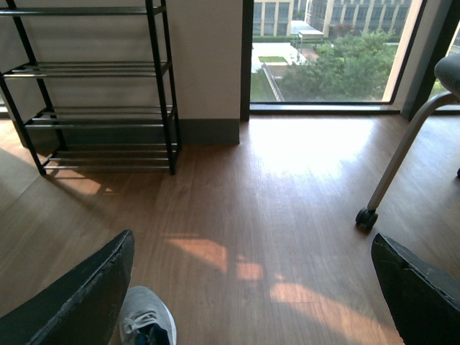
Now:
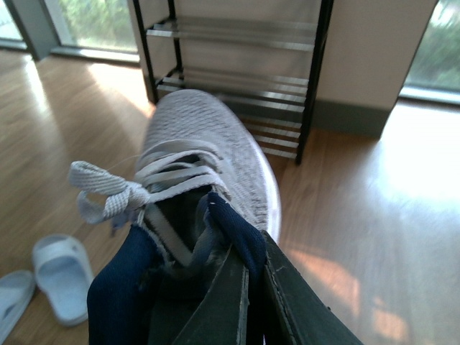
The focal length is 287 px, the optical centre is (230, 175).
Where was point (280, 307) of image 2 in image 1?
on the gripper
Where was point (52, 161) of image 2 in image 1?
out of view
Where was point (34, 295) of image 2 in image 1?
out of view
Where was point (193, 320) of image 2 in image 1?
on the gripper
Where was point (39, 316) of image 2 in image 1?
out of view
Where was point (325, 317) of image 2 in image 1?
on the gripper
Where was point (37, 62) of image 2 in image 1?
out of view
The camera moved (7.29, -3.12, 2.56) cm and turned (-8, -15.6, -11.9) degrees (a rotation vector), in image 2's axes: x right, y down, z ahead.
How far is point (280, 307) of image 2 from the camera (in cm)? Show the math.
Match in image 1: it moves with the camera, so can't triangulate
Depth ≈ 6.5 cm
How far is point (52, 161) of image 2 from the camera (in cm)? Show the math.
Match in image 1: out of view, so can't triangulate
Depth ≈ 91.8 cm
